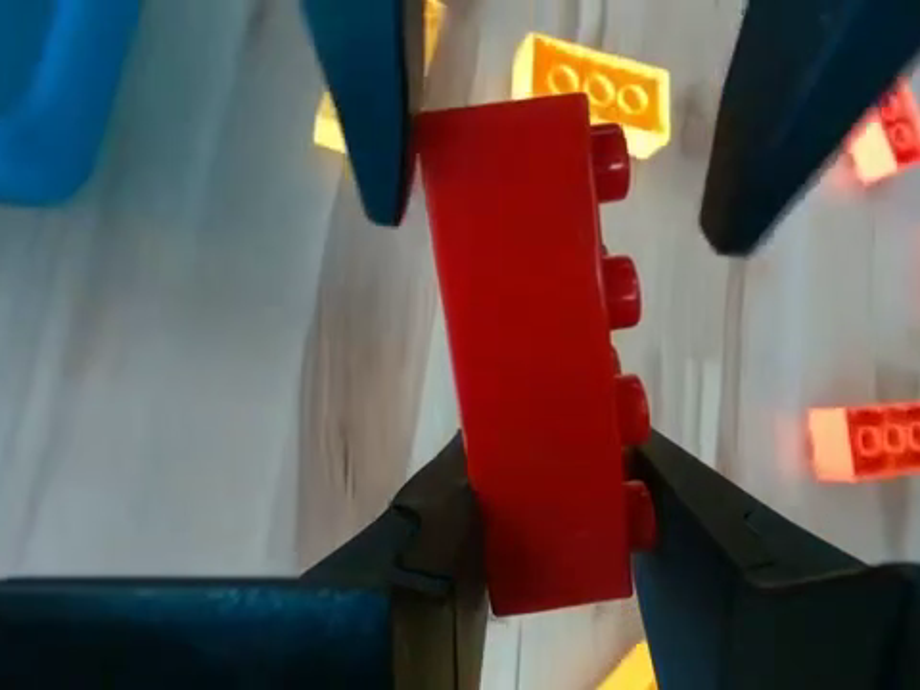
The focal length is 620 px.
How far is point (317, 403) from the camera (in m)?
0.216
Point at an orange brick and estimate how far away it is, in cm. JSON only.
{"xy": [878, 441], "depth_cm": 27.3}
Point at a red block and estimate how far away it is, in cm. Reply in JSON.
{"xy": [522, 163], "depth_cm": 7.6}
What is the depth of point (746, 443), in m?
0.276
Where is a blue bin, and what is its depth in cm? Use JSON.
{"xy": [2, 66], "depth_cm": 19.7}
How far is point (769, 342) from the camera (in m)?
0.288
